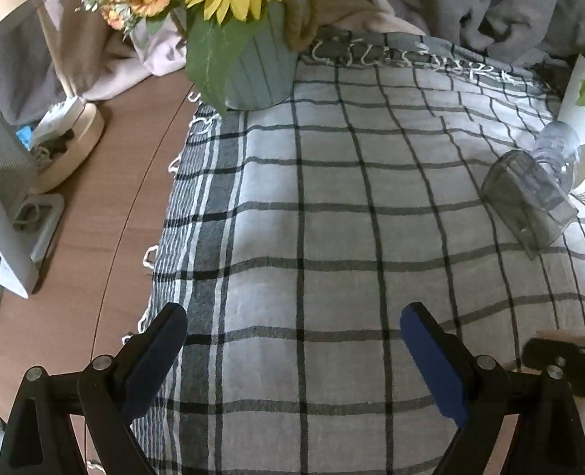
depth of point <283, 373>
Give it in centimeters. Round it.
18 cm
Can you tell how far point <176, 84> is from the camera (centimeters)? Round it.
38 cm
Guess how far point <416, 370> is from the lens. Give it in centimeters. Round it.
17 cm
